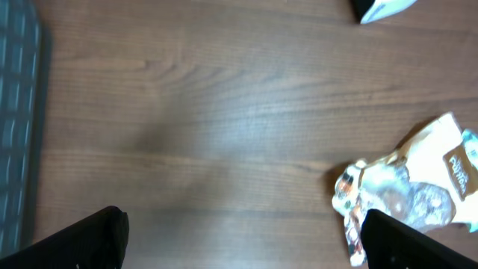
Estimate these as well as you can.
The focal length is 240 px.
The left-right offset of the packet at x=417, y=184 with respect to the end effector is 248 millimeters to the right.
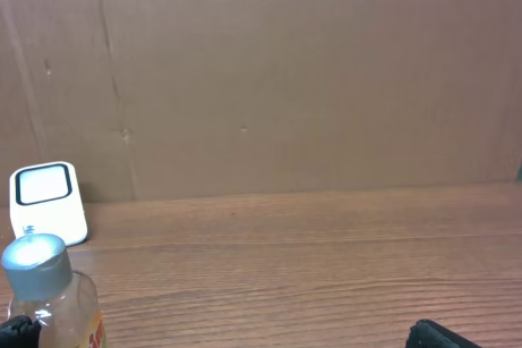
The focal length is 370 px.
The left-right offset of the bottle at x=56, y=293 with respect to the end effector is 92 millimeters to the left.
